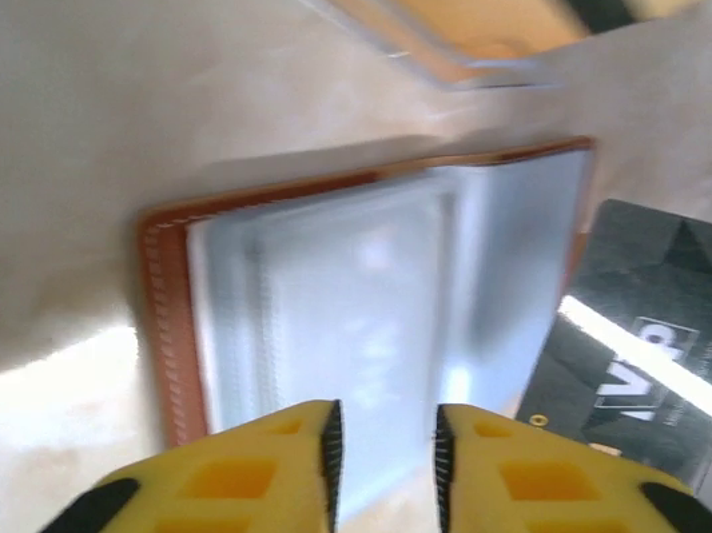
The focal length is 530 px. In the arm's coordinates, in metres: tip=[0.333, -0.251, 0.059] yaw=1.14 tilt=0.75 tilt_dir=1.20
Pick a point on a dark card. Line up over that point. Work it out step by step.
Dark card: at (661, 325)
Where the gripper would land: (289, 346)
Offset right in the image ~ 0.078 m
Offset up in the image ~ -0.005 m (measured in the arm's xy plane; from this camera angle, the point appears above the landing spot)
Image right, in the arm's axes = (cos(yaw), sin(yaw)) = (cos(1.14), sin(1.14)) = (0.418, 0.909)
Image up, in the arm's axes = (-sin(yaw), cos(yaw)) = (-0.909, 0.418)
Move = offset right * image right + offset up * image up = 0.078 * (0.418, 0.909) + (-0.005) * (-0.909, 0.418) = (0.037, 0.069) m
Goal = tip + move = (0.333, -0.251) + (0.037, 0.069) = (0.370, -0.182) m
Distance to move = sqrt(0.037**2 + 0.069**2) = 0.078 m
Lined up before the move (within 0.02 m)? 0.078 >= 0.02, so no
